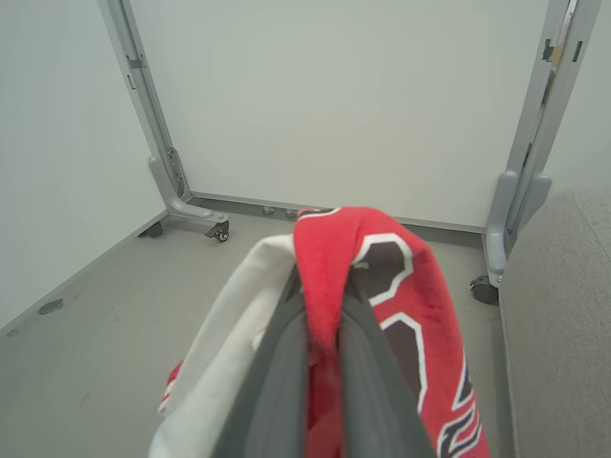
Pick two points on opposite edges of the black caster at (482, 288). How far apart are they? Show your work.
True size ≈ 6.6 cm
Endpoints: (475, 279), (495, 304)
Apparent size = √((495 − 475)² + (304 − 279)²) = 32 px
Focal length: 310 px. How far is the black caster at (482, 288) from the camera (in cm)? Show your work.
Distance = focal length × true size / apparent size = 310 × 6.6 / 32 = 63.9 cm
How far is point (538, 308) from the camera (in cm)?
38.4
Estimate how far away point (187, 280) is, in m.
0.83
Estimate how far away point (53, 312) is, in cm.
77.9
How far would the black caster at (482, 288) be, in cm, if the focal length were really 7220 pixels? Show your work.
Distance = focal length × true size / apparent size = 7220 × 6.6 / 32 = 1489.1 cm
